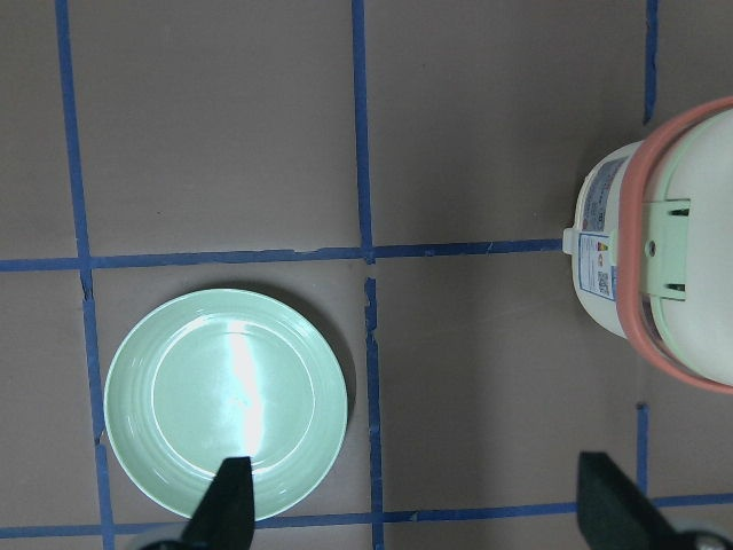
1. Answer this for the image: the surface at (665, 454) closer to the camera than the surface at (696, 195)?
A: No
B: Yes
A
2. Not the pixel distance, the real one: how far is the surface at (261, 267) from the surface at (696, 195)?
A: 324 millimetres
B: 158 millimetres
A
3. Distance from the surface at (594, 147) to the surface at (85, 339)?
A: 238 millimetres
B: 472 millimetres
B
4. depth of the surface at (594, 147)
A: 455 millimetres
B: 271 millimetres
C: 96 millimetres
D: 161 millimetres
A
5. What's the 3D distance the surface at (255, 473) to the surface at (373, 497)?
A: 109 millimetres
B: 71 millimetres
A
